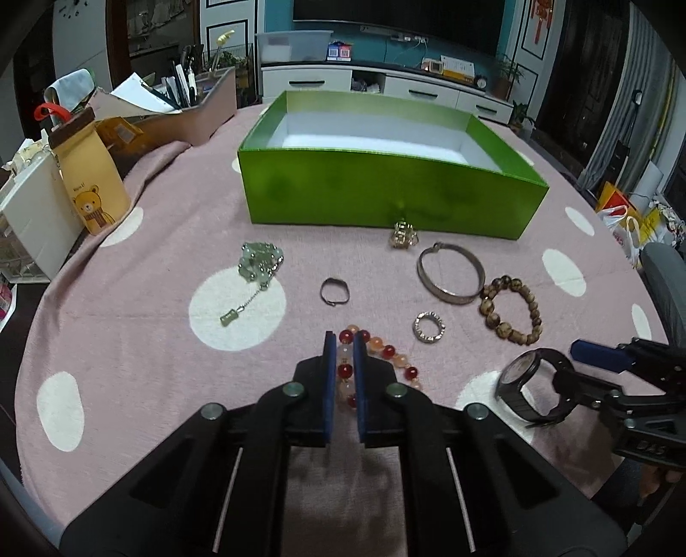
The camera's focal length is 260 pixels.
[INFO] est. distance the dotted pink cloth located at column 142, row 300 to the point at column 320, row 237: 0.159 m
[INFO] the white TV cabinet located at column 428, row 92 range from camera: 1.539 m
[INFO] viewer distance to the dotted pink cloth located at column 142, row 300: 0.164 m
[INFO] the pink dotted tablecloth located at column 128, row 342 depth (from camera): 0.140 m
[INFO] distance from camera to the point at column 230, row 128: 0.368 m
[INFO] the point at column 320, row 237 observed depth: 0.219 m
